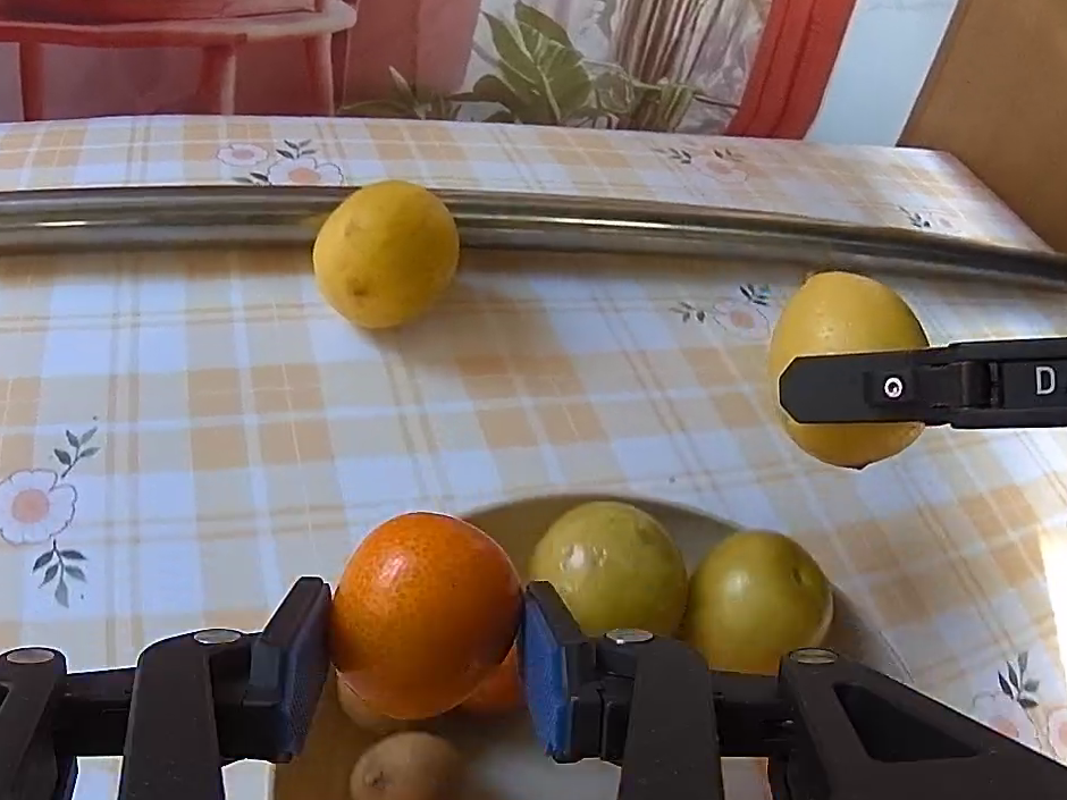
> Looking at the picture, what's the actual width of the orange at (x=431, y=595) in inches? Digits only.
1.4
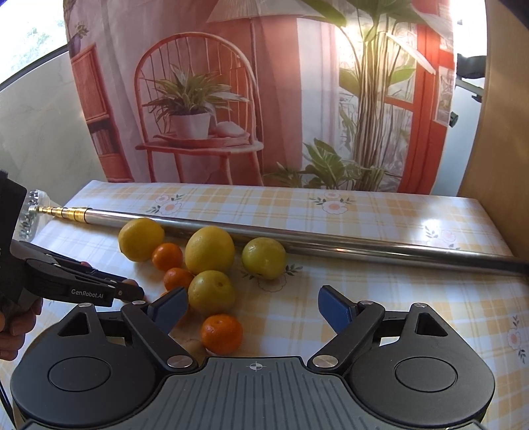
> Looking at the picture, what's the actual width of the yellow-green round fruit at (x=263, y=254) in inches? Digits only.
1.8
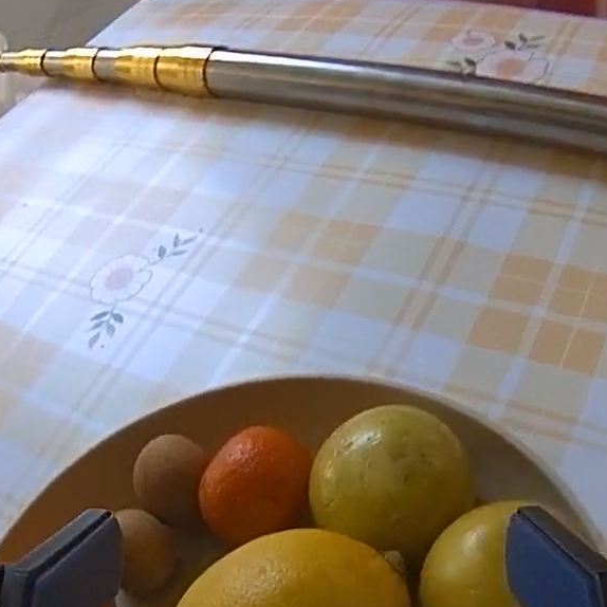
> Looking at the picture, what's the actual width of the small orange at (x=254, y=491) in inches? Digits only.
1.2
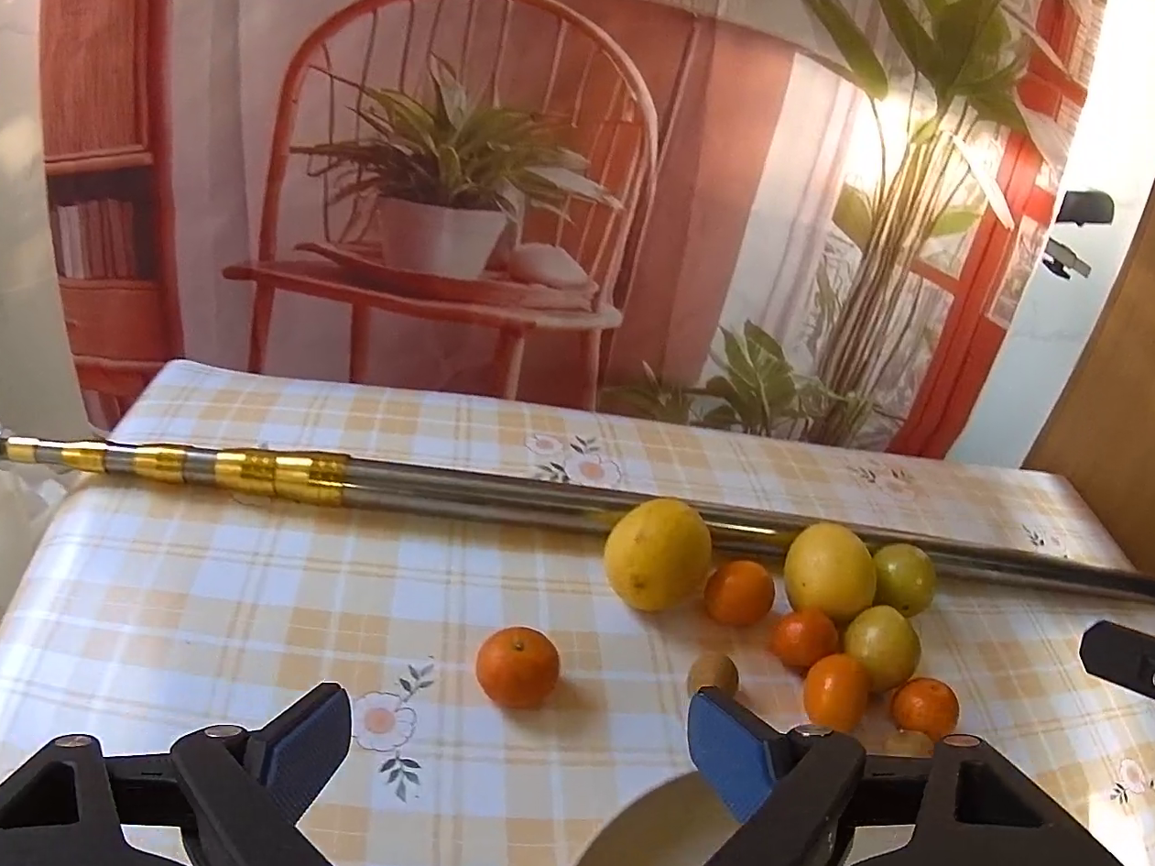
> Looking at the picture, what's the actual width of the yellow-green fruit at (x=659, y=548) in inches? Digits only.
2.3
